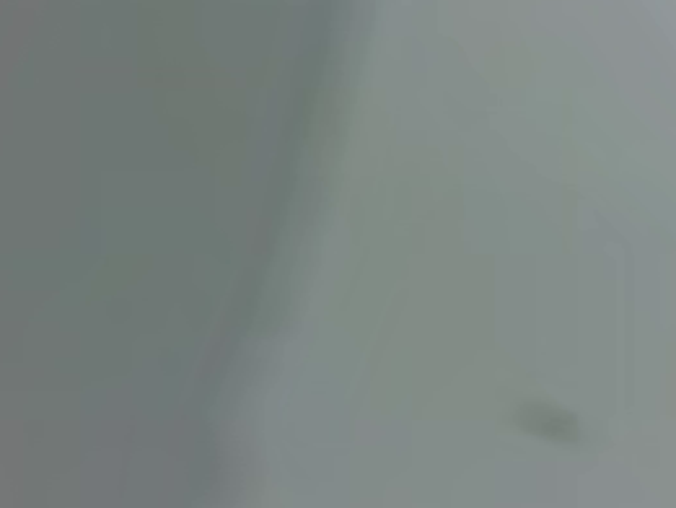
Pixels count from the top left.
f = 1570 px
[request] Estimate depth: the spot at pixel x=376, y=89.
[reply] 105.8cm.
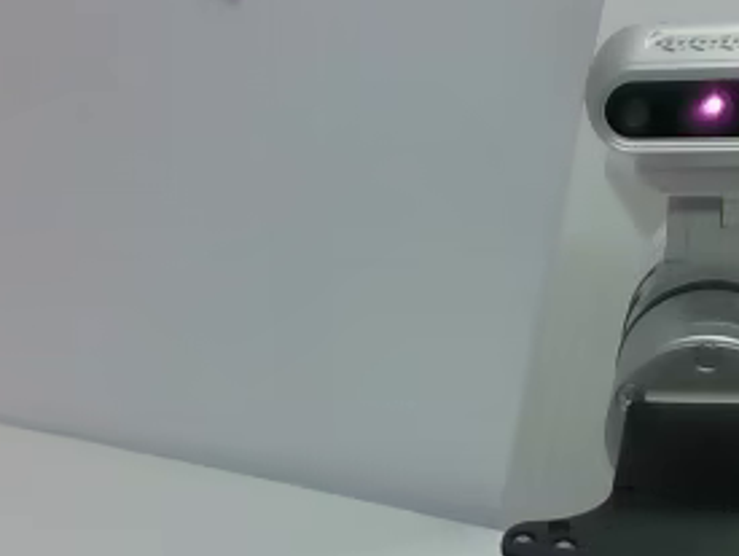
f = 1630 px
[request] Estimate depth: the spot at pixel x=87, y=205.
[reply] 92.0cm.
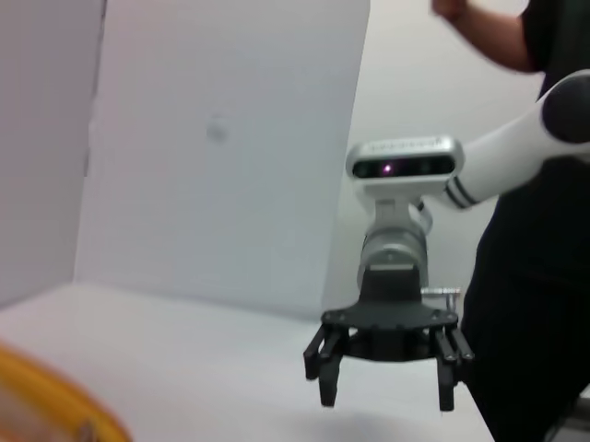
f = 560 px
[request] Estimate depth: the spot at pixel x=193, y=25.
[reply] 86.9cm.
